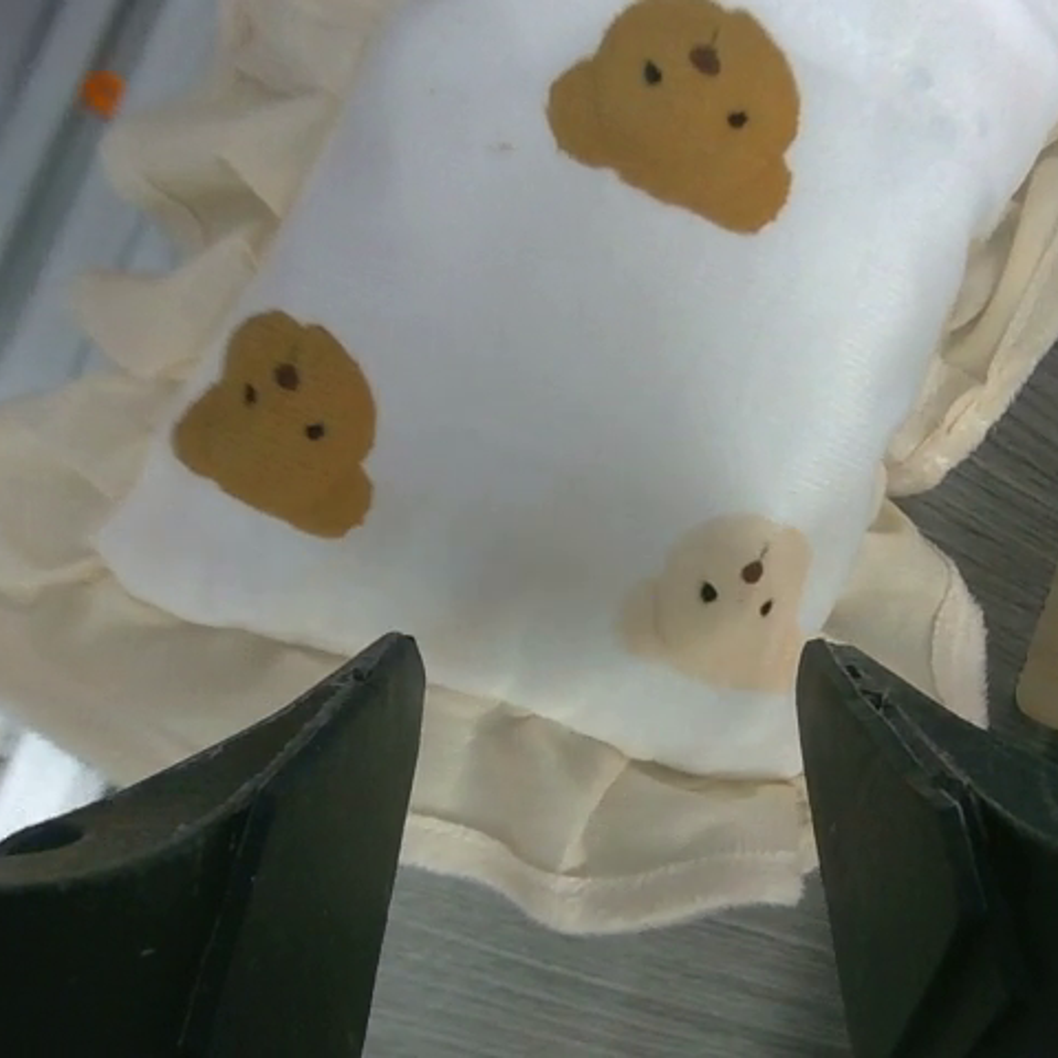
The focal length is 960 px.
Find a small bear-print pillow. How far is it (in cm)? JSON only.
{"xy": [534, 417], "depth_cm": 14.6}
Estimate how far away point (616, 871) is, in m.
0.175
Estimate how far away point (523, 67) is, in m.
0.139
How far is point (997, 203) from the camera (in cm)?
16.9
